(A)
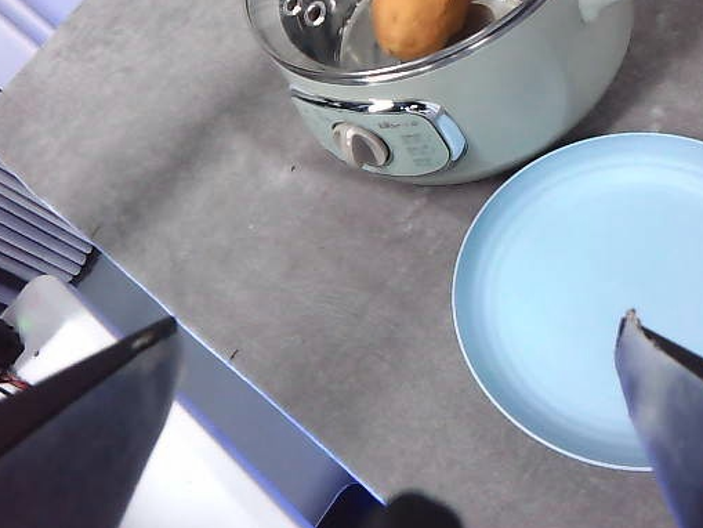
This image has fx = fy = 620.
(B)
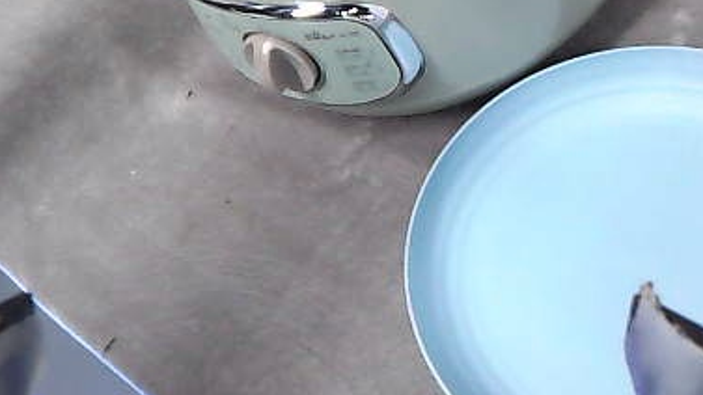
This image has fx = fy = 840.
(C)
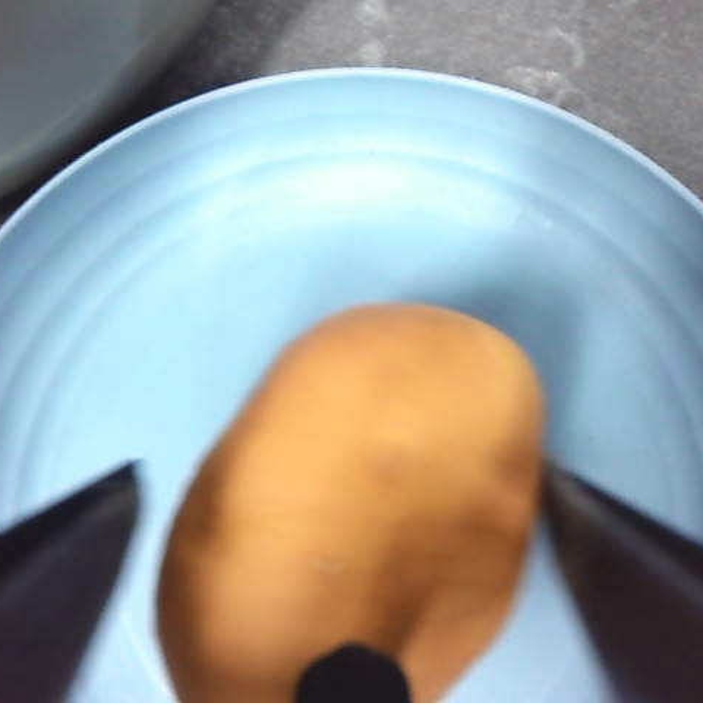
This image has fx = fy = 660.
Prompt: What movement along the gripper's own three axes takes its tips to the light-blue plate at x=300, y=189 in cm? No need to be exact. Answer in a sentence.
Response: The move is 1 centimeter left, 5 centimeters up and 6 centimeters forward.

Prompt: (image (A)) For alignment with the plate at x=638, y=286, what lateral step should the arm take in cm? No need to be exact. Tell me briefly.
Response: Probably 14 centimeters right.

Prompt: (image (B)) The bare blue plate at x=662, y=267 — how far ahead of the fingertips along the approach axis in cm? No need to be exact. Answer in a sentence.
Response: It's 21 centimeters.

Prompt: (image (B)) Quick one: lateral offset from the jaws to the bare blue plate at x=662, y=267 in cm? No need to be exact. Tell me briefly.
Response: Something like 14 centimeters right.

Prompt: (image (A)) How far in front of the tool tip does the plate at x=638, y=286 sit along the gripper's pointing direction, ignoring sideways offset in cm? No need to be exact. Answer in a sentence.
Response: That'd be 21 centimeters.

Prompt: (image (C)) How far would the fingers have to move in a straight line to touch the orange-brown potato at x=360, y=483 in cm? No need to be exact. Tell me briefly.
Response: My estimate: 3 centimeters.

